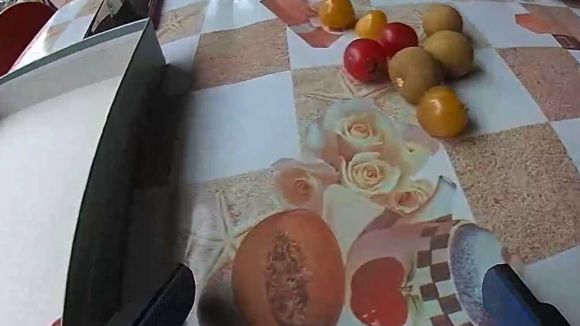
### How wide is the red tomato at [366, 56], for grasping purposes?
0.8 inches.

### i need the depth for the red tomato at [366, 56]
6.5 inches.

